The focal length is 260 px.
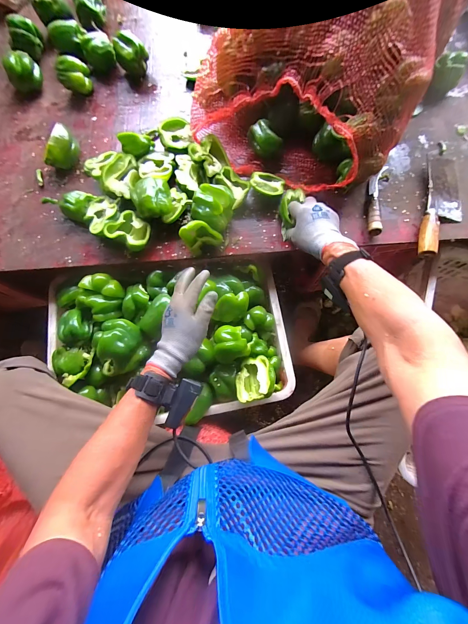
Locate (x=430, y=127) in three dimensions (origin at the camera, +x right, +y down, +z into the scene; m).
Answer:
(0.458, -0.428, 0.601)

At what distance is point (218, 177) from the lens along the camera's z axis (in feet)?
1.843

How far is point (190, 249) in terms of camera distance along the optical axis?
1.728 ft

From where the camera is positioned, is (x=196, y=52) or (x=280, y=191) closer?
(x=280, y=191)

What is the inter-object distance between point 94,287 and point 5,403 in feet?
0.834

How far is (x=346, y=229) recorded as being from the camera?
543mm

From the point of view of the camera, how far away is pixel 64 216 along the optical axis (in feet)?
1.909

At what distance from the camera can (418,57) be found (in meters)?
0.432

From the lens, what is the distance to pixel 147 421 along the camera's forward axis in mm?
348

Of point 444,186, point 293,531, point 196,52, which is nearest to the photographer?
point 293,531

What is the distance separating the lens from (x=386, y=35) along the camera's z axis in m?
0.424

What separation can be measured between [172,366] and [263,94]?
0.573m

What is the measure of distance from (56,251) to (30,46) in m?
0.576

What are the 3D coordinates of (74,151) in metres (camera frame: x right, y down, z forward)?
(-0.364, -0.365, 0.588)

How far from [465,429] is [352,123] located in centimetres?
51.6

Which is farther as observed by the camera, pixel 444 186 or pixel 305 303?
pixel 305 303

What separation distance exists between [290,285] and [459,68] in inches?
25.05

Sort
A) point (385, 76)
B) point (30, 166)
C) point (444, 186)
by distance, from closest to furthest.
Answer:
point (385, 76)
point (444, 186)
point (30, 166)

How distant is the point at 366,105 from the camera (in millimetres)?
458

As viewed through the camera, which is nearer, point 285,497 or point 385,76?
point 285,497

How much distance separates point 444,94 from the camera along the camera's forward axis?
0.619m

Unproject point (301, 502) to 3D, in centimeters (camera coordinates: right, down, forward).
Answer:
(7.1, 20.2, 27.5)

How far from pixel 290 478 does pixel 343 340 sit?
1.053 ft
